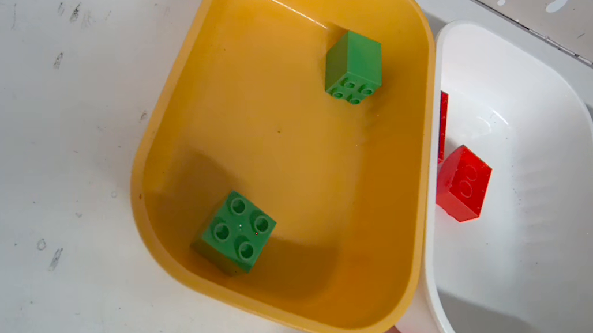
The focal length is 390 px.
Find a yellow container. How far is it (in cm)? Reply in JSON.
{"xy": [249, 129], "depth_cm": 28.0}
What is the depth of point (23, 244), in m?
0.21
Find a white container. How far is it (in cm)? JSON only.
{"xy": [518, 292], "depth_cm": 31.6}
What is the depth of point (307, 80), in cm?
31.5
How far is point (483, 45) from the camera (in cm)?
32.9
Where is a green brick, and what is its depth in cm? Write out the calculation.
Position in the image: (230, 242)
Edge pixels: (211, 217), (260, 253)
Apparent size = sqrt((260 - 211)**2 + (253 - 217)**2) = 61 px
True size ~ 3.2 cm
Distance from the camera = focal length * true size / apparent size = 390 * 3.2 / 61 = 20.5 cm
